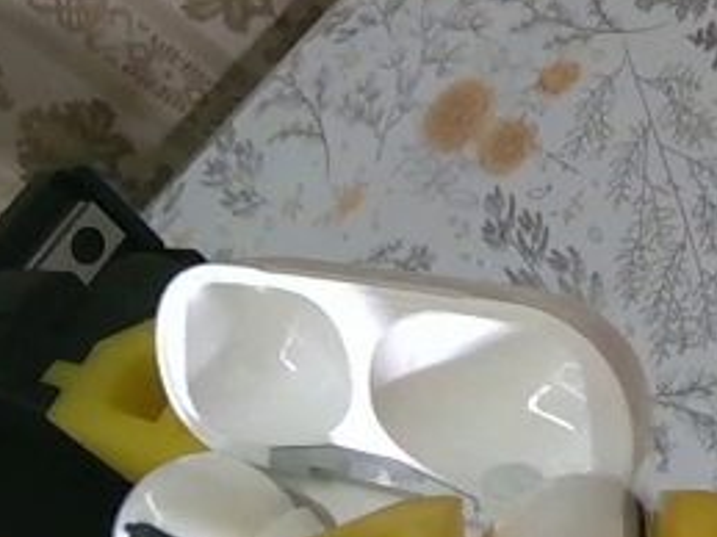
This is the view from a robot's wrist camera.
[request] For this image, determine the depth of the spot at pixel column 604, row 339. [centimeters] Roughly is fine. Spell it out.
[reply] ten centimetres
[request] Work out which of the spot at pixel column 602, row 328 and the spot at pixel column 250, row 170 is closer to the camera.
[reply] the spot at pixel column 602, row 328
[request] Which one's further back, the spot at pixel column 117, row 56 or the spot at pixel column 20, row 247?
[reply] the spot at pixel column 117, row 56
